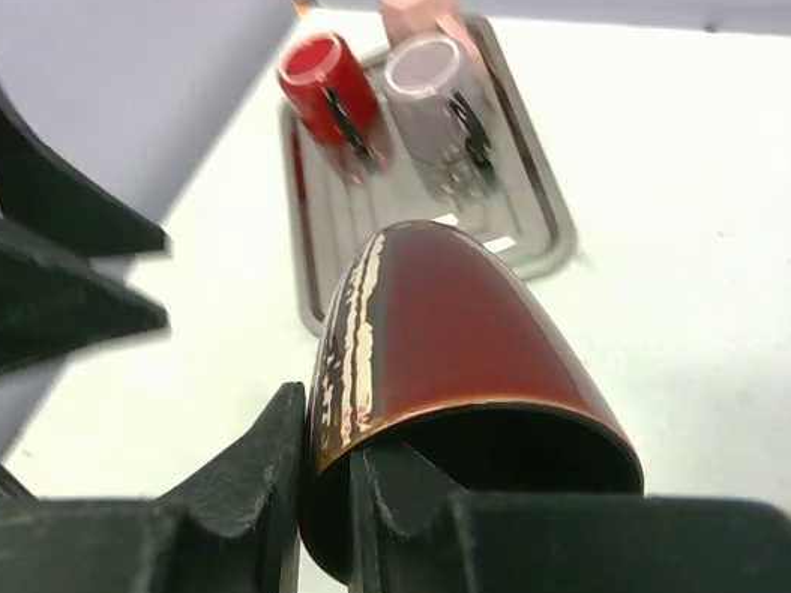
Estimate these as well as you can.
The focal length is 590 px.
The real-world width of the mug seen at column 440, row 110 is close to 8.6 centimeters.
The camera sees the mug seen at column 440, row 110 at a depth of 53.8 centimeters.
